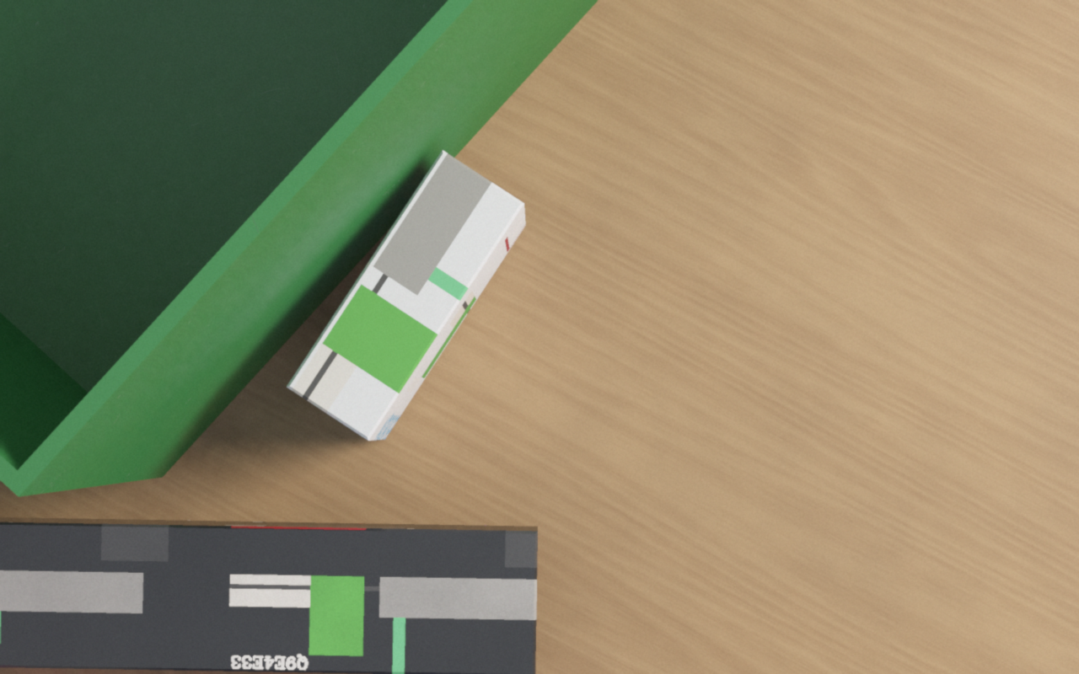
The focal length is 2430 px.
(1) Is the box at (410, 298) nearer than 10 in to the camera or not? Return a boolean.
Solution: false
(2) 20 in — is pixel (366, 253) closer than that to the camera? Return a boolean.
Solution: false
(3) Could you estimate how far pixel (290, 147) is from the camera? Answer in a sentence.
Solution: I'd say 31.3 in.
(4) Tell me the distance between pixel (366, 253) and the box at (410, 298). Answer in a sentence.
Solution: It's about 3.2 in.
